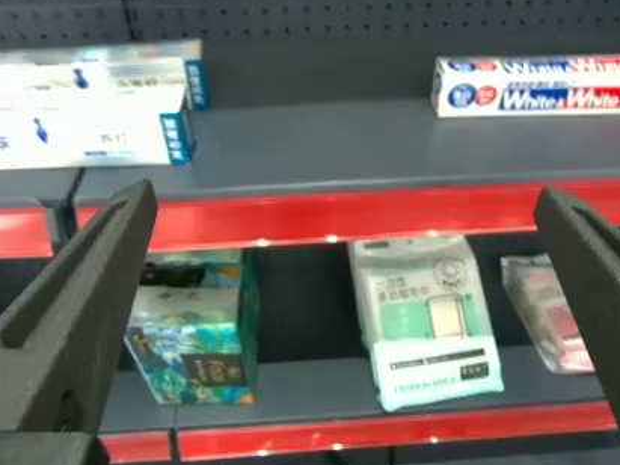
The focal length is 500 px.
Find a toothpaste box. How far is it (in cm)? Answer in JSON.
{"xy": [551, 85], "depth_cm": 42.8}
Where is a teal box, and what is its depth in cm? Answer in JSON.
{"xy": [193, 325], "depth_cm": 53.4}
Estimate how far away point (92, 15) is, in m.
0.564
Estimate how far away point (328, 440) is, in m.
0.669
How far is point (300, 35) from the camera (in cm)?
60.1
